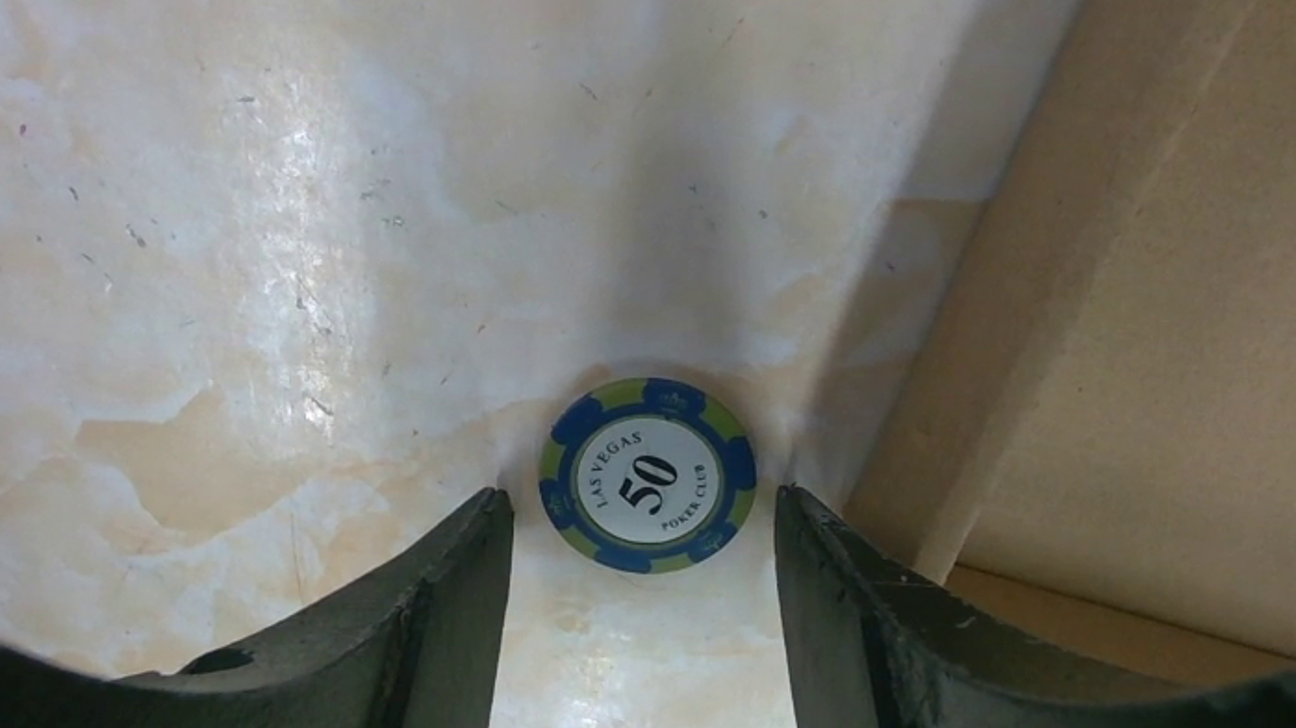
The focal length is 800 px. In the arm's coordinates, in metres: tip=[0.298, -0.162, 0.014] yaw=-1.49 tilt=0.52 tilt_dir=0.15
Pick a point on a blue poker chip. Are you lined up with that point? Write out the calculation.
Blue poker chip: at (648, 452)
Where the gripper would land: (641, 508)
Offset right in the picture ≈ 0.002 m
Offset up in the picture ≈ 0.011 m
Picture right, in the arm's axes = (cos(yaw), sin(yaw)) = (cos(-1.49), sin(-1.49)) = (0.081, -0.997)
Picture up, in the arm's axes = (-sin(yaw), cos(yaw)) = (0.997, 0.081)
Move = offset right × picture right + offset up × picture up = 0.002 × (0.081, -0.997) + 0.011 × (0.997, 0.081) = (0.011, -0.001) m
Goal = tip + move = (0.298, -0.162) + (0.011, -0.001) = (0.309, -0.163) m
Length of the move = √(0.011² + (-0.001)²) = 0.011 m
Lined up (within 0.02 m)? 0.011 < 0.02, so yes
